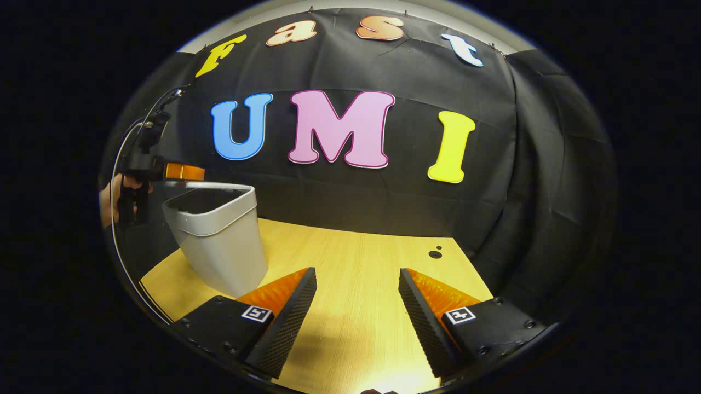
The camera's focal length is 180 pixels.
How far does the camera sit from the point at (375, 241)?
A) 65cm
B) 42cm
A
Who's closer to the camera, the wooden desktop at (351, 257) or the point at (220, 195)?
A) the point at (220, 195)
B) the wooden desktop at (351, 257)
A
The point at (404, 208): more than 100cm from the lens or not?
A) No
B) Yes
A
